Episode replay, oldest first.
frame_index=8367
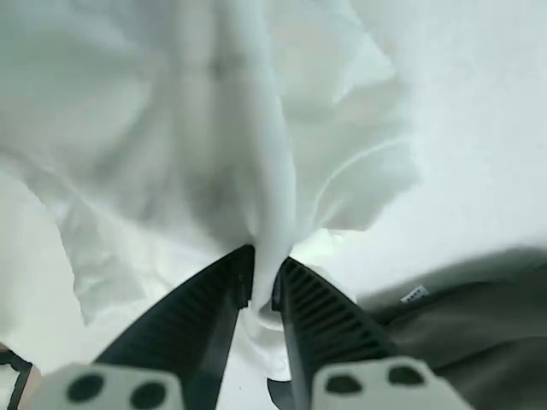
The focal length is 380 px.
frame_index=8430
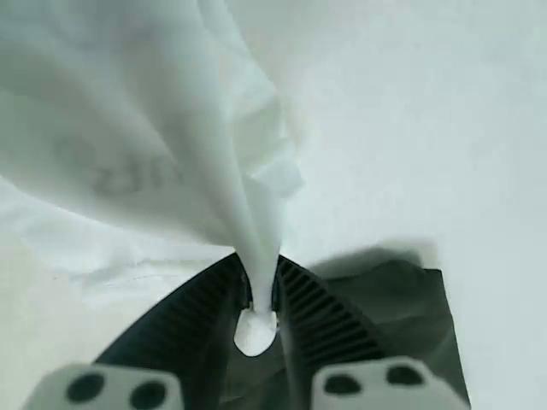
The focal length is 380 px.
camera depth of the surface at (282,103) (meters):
0.188
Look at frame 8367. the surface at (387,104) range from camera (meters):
0.159
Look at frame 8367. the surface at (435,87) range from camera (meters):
0.156
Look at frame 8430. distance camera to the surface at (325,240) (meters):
0.219
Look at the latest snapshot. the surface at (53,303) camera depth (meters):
0.207
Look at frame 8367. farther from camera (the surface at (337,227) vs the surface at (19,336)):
surface at (19,336)
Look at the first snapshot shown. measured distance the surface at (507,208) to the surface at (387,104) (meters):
0.076
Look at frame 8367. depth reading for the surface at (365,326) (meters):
0.093
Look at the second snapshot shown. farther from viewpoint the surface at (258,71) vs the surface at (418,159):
surface at (418,159)
